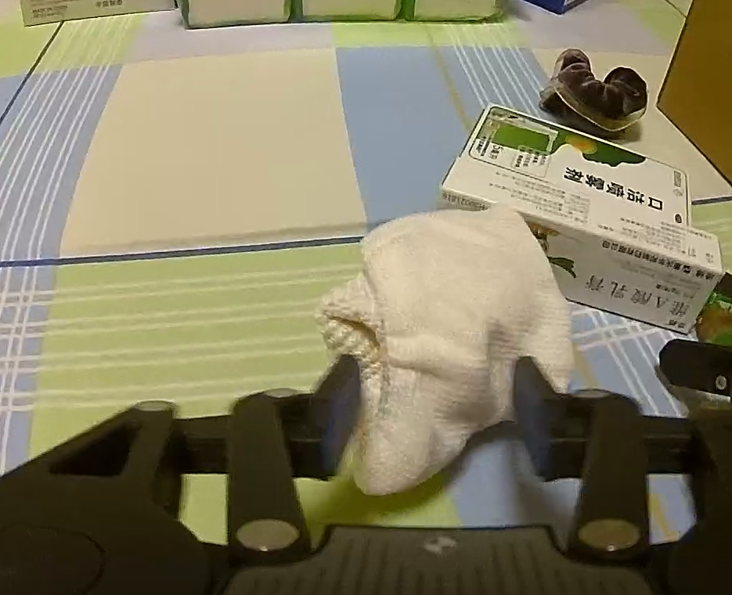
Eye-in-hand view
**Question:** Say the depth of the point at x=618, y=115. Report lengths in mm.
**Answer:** Looks like 308 millimetres.

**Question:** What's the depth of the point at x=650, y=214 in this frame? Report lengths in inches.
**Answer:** Roughly 9.5 inches from the viewpoint.

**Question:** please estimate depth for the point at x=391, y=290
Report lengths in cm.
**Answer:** Roughly 16.2 centimetres.

